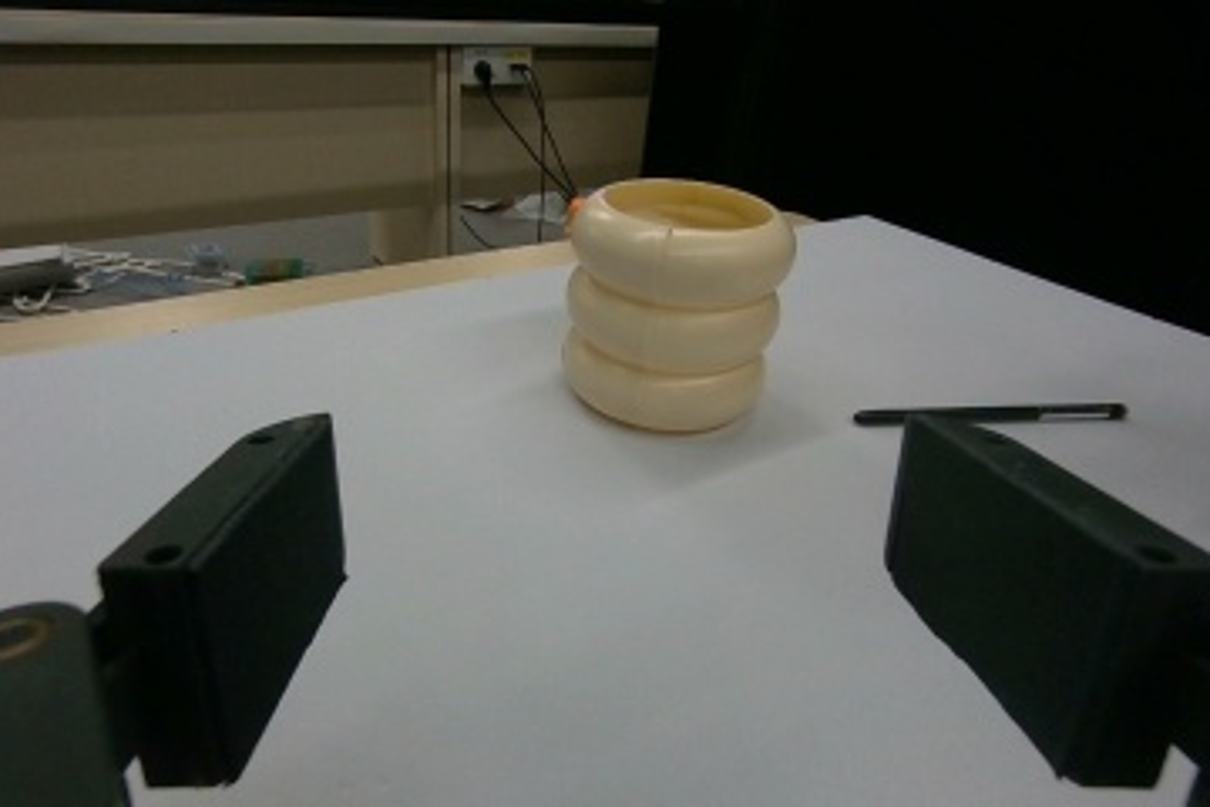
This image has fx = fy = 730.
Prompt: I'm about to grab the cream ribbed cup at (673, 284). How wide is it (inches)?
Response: approximately 3.7 in

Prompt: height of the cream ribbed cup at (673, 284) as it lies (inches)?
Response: approximately 3.8 in

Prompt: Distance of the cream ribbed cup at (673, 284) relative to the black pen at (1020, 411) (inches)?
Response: approximately 8.4 in

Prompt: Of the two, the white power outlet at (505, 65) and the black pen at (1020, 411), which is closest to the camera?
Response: the black pen

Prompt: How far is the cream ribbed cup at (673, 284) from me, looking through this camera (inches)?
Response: approximately 11.8 in

